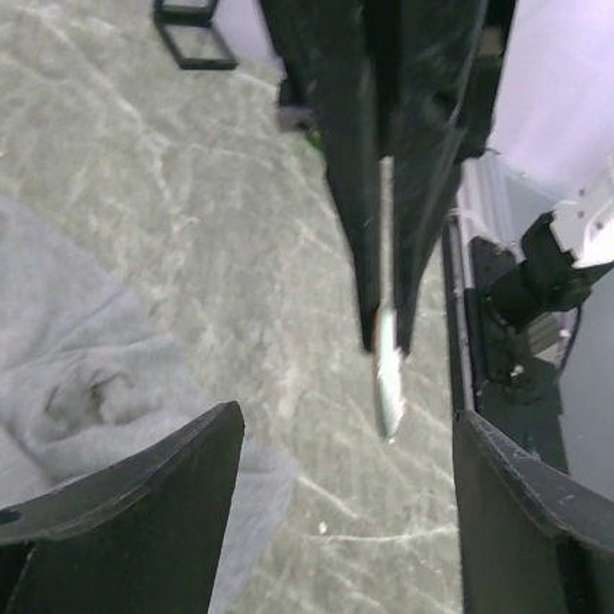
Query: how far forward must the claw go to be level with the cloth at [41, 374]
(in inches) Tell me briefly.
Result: Around 5.1 inches to go.
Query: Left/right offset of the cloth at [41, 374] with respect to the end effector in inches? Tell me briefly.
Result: About 7.9 inches left.
